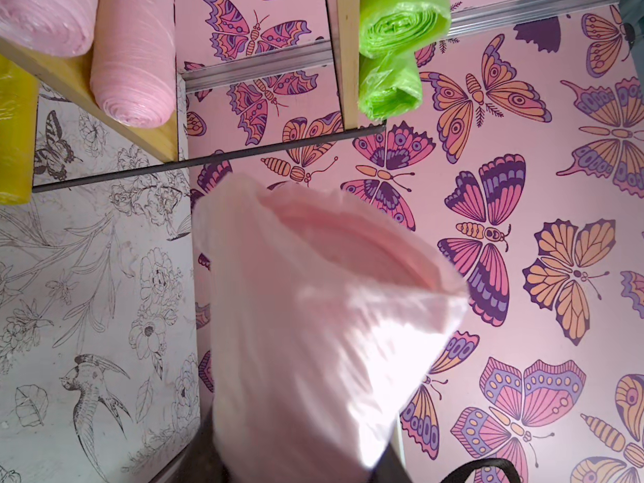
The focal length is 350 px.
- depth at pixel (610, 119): 0.730 m.
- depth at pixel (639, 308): 0.692 m.
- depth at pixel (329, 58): 0.783 m.
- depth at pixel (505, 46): 0.762 m.
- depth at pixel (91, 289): 0.421 m.
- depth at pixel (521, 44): 0.760 m.
